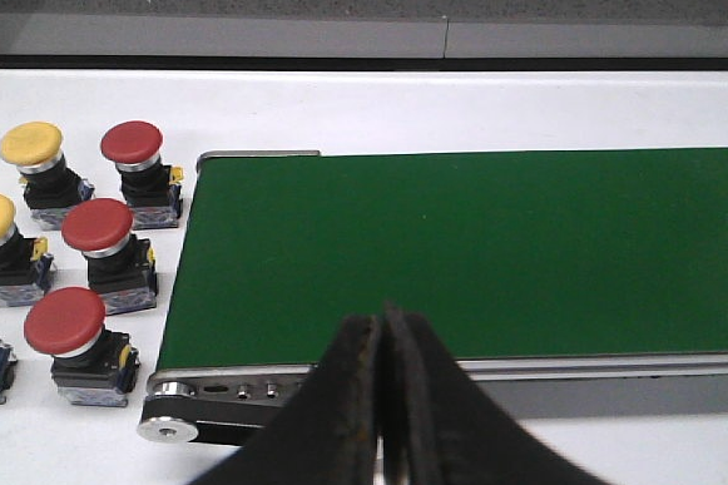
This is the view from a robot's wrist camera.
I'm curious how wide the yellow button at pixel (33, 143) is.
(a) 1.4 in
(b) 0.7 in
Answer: (a)
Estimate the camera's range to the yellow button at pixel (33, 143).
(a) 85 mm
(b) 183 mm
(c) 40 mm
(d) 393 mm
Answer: (d)
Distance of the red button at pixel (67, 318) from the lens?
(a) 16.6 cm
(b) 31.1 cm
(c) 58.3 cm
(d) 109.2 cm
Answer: (b)
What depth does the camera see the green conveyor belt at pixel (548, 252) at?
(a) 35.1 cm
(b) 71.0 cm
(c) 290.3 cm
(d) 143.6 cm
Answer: (a)
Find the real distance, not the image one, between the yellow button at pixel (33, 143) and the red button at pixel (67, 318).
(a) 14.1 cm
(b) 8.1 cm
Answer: (a)
